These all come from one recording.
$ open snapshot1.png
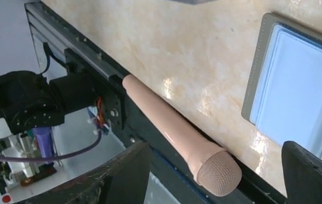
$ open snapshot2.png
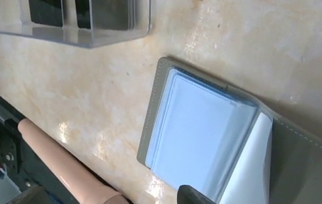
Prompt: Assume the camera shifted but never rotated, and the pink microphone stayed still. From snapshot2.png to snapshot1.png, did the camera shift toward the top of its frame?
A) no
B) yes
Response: A

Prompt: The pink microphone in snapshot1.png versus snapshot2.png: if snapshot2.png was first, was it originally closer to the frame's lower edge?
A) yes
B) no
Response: A

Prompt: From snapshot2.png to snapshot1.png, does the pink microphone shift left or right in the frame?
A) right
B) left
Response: A

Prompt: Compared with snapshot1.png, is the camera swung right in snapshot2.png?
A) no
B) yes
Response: B

